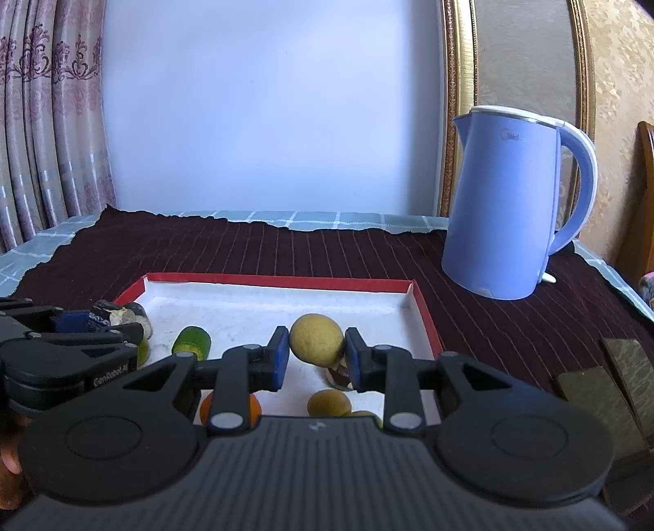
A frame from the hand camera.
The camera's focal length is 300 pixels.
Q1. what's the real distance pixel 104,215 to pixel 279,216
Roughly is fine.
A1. 48 centimeters.

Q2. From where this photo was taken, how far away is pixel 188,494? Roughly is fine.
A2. 3 centimeters.

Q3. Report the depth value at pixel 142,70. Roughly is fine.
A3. 81 centimeters.

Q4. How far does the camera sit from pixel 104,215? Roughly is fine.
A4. 65 centimeters.

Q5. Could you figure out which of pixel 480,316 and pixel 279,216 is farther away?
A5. Pixel 279,216.

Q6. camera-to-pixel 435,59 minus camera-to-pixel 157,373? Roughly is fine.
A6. 54 centimeters.

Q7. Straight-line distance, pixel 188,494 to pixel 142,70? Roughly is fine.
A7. 121 centimeters.

